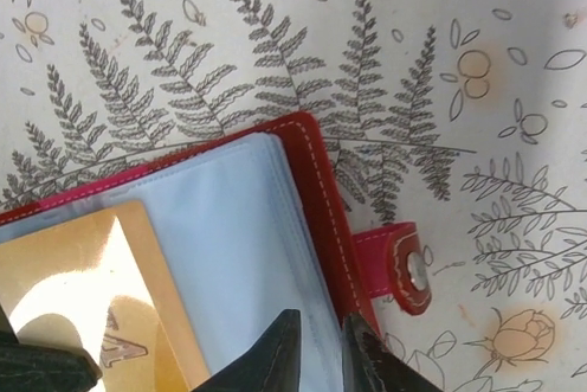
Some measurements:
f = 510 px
**Question:** Would panning the wrist camera slightly left bring the gold card at (79, 277) nearer the image centre?
(A) no (B) yes
**Answer:** B

**Question:** Is the gripper's horizontal pixel coordinate smaller or larger than the gold card at (79, 277)'s, when x is measured from the right edge of the camera image?
(A) smaller (B) larger
**Answer:** A

